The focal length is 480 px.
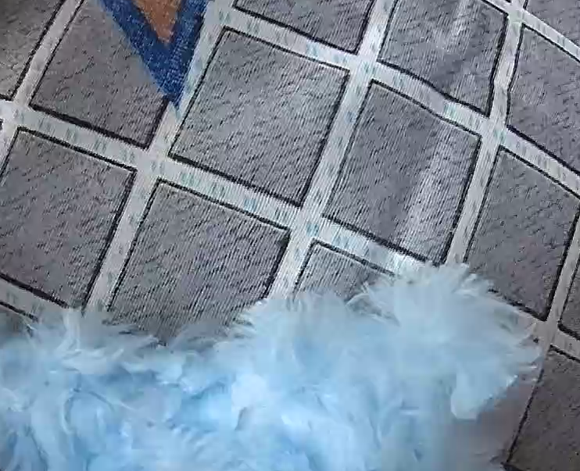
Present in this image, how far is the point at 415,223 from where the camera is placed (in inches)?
4.63

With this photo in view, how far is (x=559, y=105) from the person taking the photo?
0.410 feet

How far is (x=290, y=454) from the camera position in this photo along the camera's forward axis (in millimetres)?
86

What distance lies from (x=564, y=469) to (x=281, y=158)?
0.127 metres

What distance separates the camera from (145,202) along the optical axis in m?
0.110

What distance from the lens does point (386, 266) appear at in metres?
0.116

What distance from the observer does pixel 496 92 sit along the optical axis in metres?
0.122

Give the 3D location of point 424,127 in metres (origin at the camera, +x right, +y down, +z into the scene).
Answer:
(0.035, -0.028, 0.119)

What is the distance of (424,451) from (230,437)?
3.9cm

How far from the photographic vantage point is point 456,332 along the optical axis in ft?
0.329

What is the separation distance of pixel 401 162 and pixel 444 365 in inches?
1.98

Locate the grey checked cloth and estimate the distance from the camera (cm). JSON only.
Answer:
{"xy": [363, 88], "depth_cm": 11.7}

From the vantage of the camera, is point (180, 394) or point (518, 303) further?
point (518, 303)

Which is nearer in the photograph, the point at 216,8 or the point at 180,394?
the point at 180,394

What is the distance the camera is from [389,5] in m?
0.120

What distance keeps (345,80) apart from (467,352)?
0.070 meters

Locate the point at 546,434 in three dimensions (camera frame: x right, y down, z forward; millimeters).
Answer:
(79, 56, 121)
